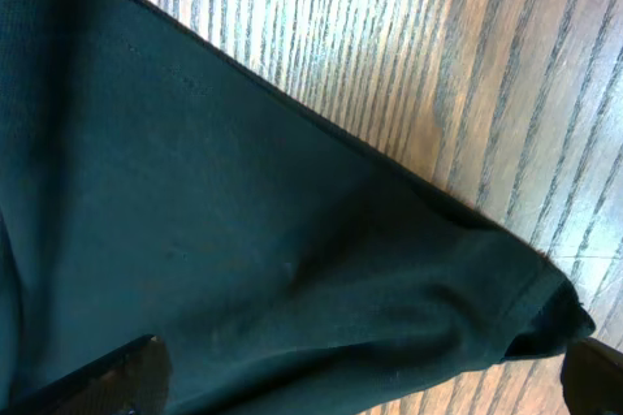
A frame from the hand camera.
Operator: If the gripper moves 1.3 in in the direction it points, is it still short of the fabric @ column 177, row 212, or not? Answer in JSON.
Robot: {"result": true}
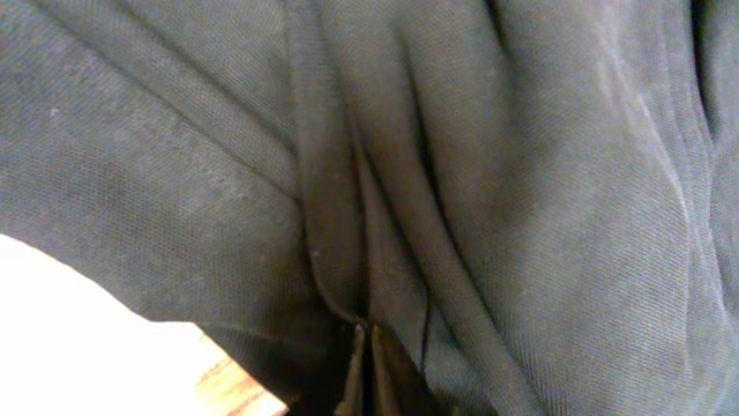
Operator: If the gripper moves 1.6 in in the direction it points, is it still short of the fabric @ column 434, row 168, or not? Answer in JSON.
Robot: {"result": false}
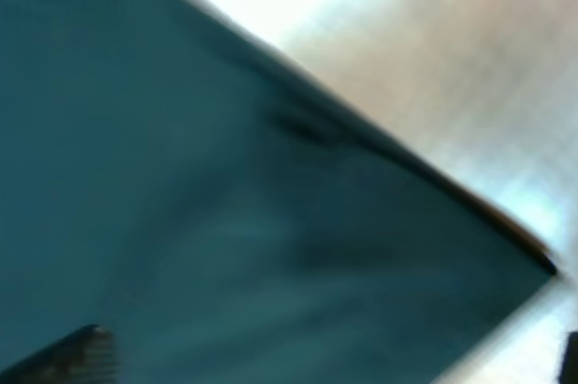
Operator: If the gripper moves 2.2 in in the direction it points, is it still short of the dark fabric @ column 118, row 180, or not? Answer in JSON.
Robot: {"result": true}
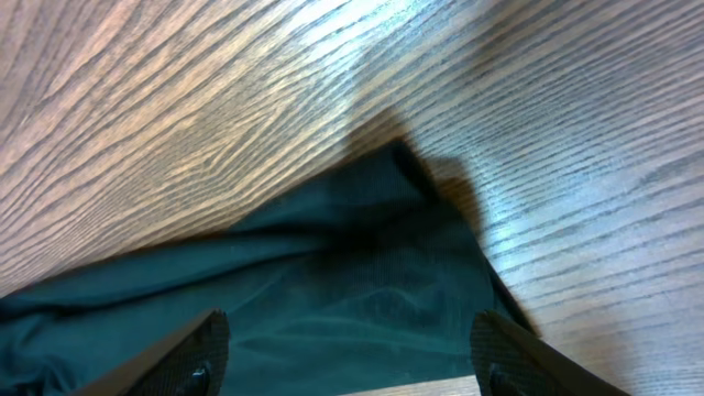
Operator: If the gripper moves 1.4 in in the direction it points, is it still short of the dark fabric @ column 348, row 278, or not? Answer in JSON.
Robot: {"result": true}
